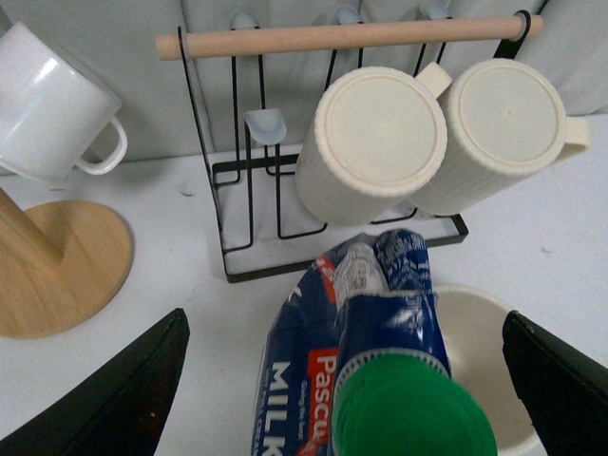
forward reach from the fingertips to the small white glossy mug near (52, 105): 14.1cm
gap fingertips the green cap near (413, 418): 3.4cm
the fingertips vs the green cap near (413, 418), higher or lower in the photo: higher
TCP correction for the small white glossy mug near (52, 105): left: 15.0cm / up: 2.6cm
